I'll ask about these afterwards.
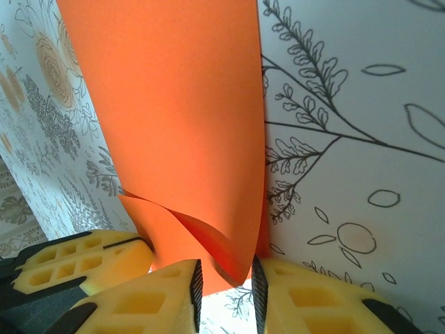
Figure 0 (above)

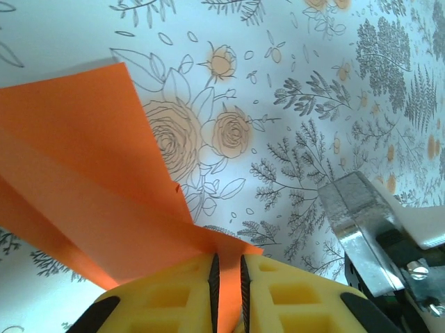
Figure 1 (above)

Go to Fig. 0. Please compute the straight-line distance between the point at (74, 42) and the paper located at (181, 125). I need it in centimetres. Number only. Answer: 7.1
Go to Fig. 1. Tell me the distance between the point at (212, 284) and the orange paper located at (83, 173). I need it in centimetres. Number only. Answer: 6.4
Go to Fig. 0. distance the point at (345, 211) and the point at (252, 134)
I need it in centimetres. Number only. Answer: 3.0
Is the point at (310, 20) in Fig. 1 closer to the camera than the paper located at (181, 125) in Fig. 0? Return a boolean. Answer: false
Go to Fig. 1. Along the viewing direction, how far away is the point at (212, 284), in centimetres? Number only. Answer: 7.4
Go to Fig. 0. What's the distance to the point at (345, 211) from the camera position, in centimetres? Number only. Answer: 6.5
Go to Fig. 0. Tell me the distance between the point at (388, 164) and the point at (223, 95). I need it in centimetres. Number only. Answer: 4.3
